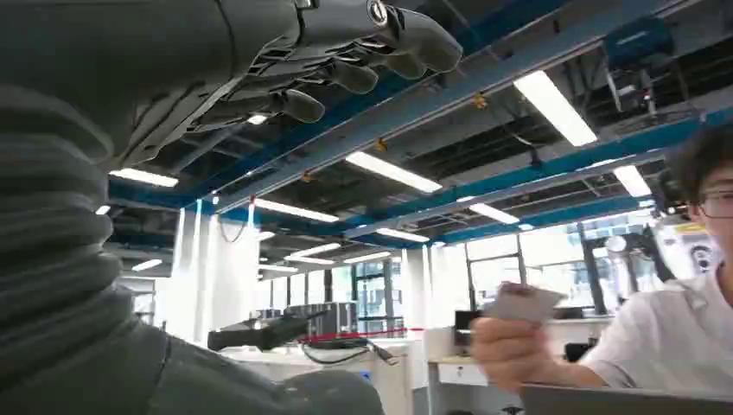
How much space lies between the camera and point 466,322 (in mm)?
2763

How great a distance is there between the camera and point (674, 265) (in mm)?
1478

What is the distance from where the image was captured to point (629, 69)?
1.756 m

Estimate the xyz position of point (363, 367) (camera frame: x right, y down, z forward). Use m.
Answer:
(-0.013, 0.230, 0.539)

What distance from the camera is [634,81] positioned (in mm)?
1724

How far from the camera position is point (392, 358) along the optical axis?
0.611 metres

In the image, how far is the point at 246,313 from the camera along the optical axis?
3.978 metres

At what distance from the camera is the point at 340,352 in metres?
0.571

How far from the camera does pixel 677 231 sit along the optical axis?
4.882ft

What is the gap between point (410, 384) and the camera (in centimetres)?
63.6
